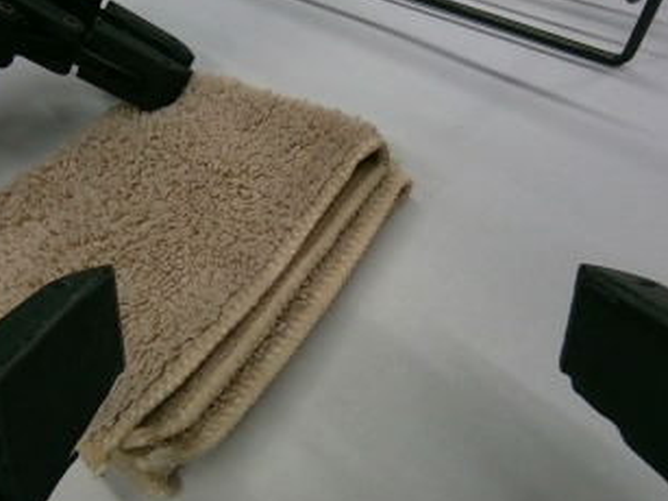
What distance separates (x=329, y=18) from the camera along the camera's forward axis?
0.23 m

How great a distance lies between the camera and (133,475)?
0.12m

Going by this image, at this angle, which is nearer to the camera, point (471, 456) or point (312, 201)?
point (471, 456)

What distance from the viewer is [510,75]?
19.4 cm

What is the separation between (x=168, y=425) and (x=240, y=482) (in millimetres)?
25

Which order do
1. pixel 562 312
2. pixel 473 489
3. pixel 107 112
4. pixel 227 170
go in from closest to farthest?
pixel 473 489
pixel 562 312
pixel 227 170
pixel 107 112

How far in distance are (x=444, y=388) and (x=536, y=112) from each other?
11.2 cm

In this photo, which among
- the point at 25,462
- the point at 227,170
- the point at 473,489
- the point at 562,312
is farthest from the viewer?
the point at 227,170

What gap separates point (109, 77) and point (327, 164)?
0.324 ft

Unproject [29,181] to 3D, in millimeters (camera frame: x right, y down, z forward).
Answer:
(-115, -26, 169)

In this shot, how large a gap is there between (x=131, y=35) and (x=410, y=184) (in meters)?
0.12

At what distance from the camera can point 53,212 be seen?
0.16 meters

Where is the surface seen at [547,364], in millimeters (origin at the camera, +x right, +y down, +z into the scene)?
(57, 31, 132)

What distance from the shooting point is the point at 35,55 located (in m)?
0.17

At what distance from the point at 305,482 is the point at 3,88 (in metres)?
0.25

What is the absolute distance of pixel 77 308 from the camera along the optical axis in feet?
0.23

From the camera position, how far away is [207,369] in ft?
0.41

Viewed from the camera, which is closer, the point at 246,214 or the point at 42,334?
the point at 42,334

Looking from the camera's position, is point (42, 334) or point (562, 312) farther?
point (562, 312)

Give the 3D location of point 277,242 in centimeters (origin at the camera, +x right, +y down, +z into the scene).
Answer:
(-1.7, -0.2, 14.0)

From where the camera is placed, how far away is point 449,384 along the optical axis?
0.13 metres

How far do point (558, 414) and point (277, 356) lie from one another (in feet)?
0.24

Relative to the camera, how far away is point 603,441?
4.74 inches
